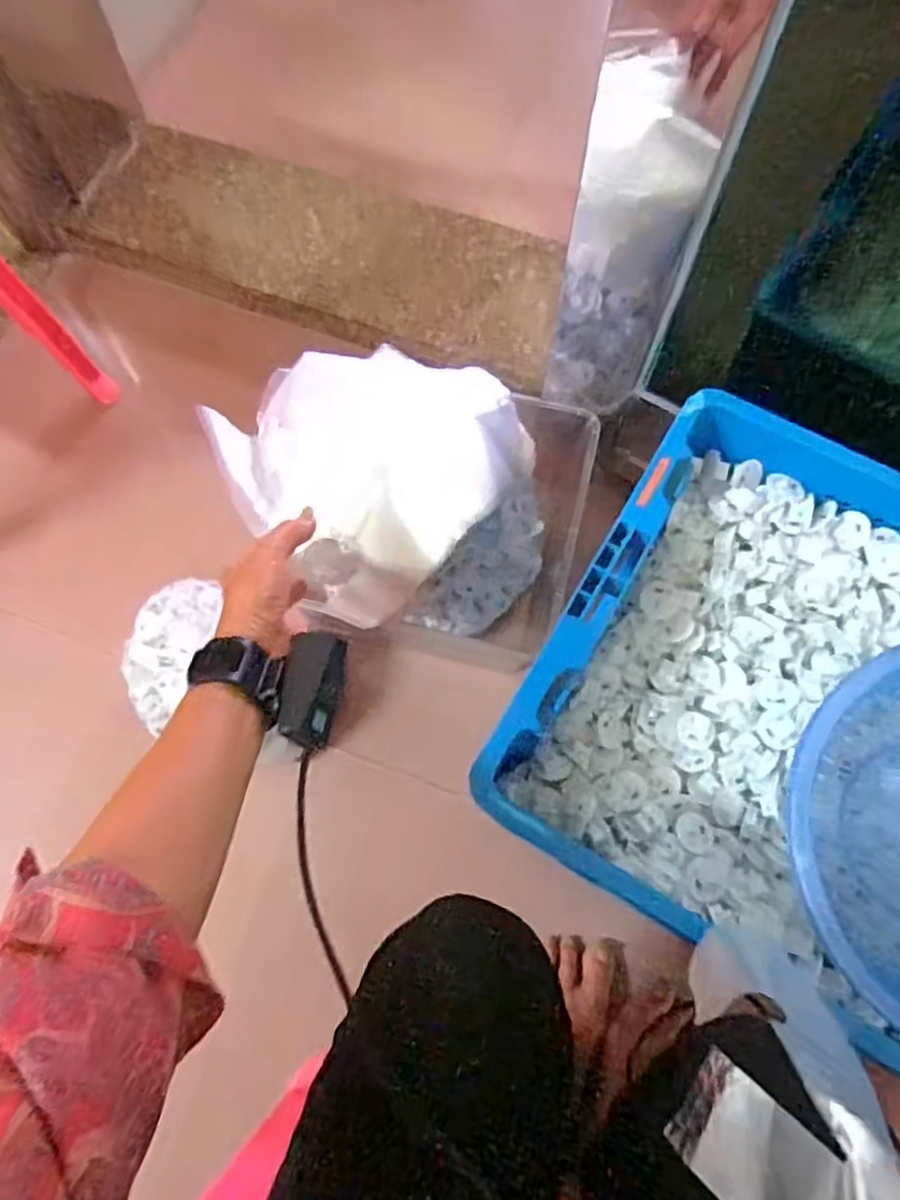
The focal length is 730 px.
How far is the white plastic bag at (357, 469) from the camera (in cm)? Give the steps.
Opposite edges: (215, 458), (536, 458)
Real span ~ 29.0 cm
Apparent span = 536 - 215 = 321 px
Depth = focal length * real span / apparent span = 730 * 29.0 / 321 = 66.0 cm
